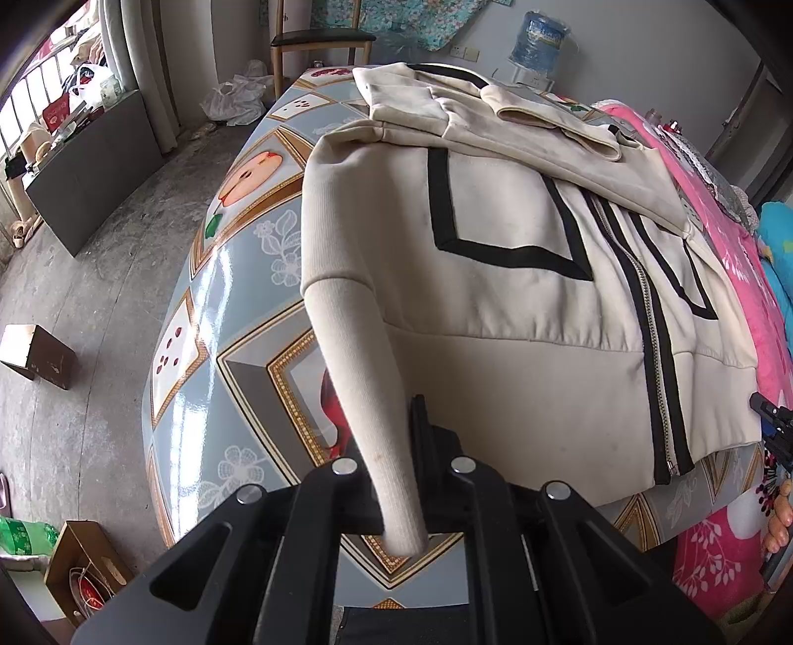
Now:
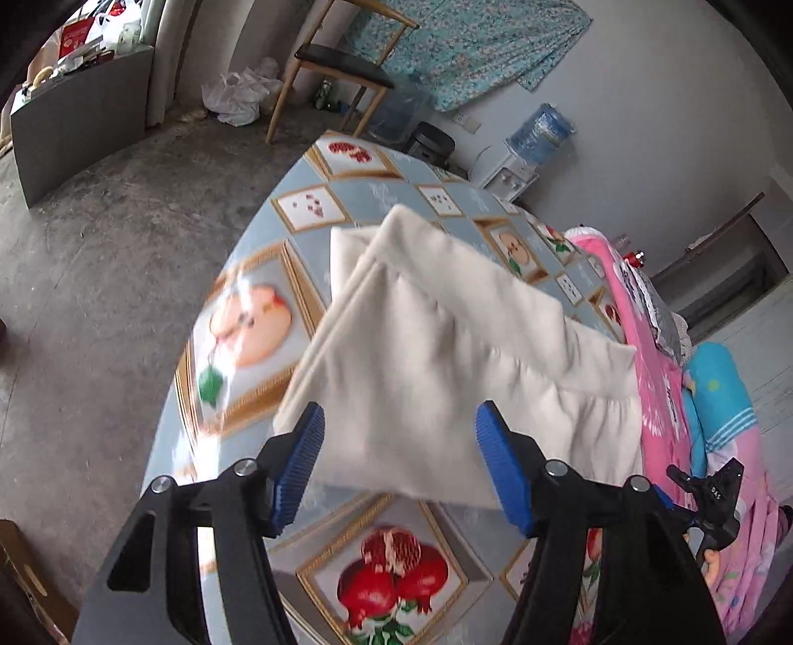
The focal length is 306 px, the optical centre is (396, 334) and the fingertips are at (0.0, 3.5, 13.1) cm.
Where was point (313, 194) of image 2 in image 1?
[300, 99]
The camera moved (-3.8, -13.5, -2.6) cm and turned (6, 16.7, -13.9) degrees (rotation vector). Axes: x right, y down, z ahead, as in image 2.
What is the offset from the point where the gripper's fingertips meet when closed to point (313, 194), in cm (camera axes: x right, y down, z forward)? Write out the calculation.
In image 1: (300, 99)
Lens distortion: too large to triangulate
Depth ≈ 29.5 cm
Right of the camera ≈ -8.9 cm
Down from the camera ≈ -15.0 cm
Offset = (right, down, depth) - fingertips = (-8.9, -15.0, 29.5) - (0.0, 3.5, 13.1) = (-8.9, -18.5, 16.4) cm
Between the fingers? no
